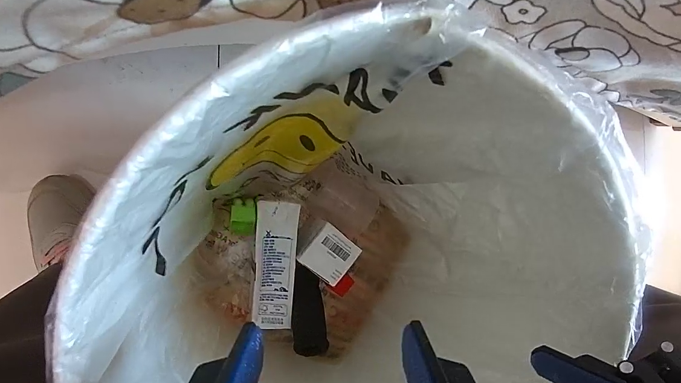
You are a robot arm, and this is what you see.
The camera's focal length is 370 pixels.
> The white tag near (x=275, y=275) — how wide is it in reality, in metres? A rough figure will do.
Approximately 0.03 m
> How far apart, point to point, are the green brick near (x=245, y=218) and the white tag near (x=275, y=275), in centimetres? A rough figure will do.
Approximately 6 cm
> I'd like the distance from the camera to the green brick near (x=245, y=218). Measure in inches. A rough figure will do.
Approximately 12 in
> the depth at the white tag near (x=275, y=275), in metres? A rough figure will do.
Approximately 0.32 m
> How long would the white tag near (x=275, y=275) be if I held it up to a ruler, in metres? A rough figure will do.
Approximately 0.12 m
